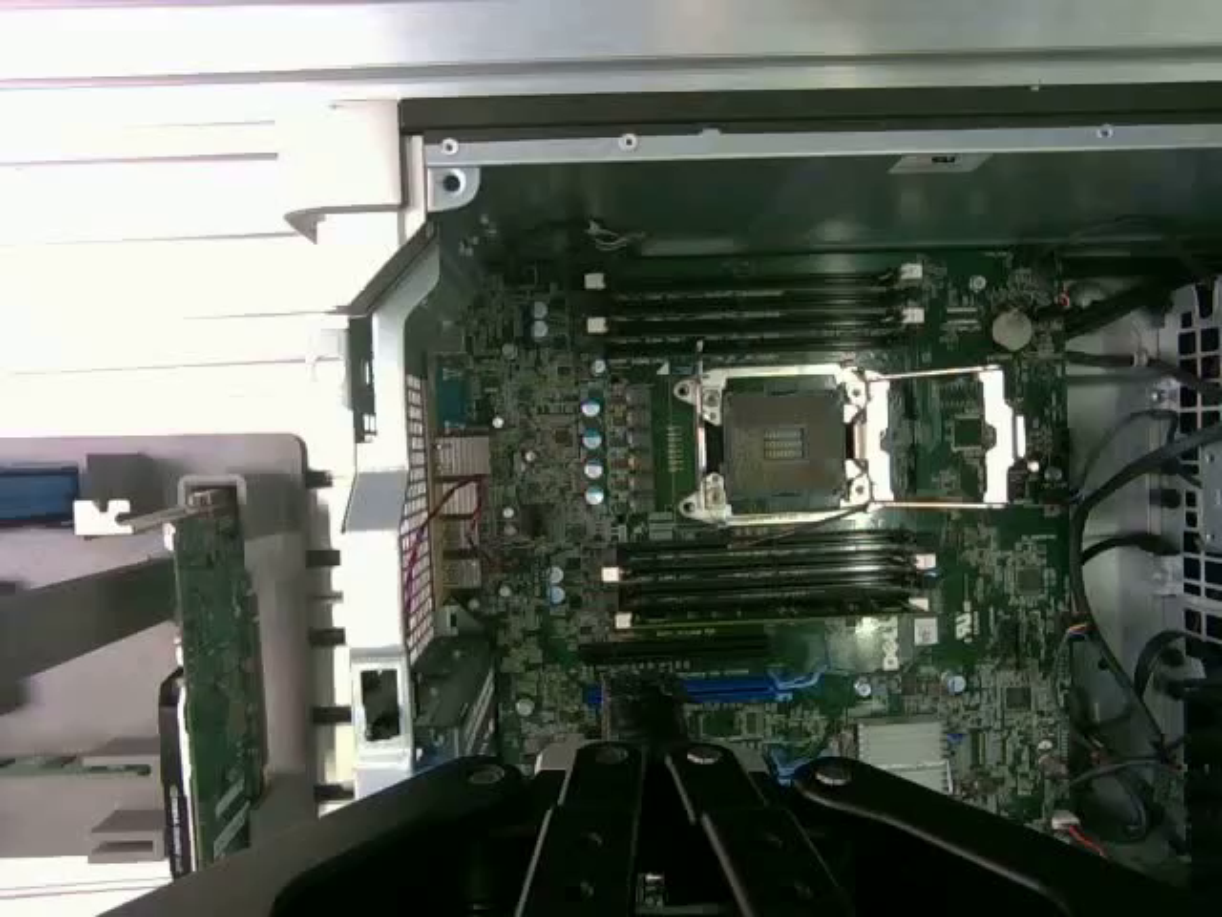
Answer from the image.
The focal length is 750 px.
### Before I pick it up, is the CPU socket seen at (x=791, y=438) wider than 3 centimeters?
yep

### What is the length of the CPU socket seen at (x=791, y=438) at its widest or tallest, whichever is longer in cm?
approx. 13.9 centimeters

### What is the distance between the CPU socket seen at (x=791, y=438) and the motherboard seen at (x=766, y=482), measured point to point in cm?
approx. 2.4 centimeters

